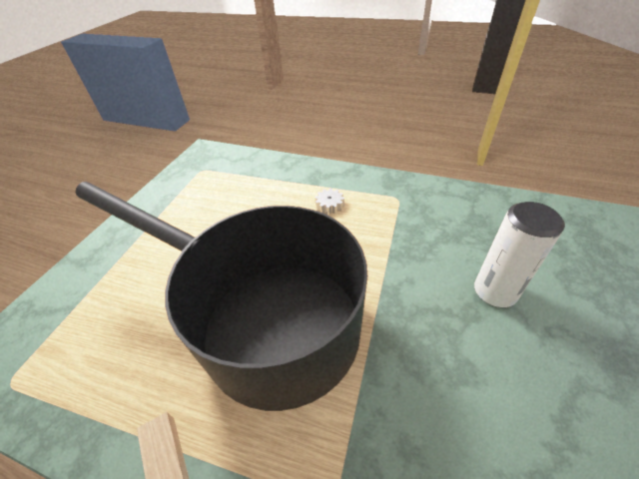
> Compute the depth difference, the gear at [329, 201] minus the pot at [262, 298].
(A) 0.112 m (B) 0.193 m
(A)
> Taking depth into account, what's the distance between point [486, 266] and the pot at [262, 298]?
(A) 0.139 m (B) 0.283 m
(B)
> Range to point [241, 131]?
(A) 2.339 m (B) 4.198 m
(A)
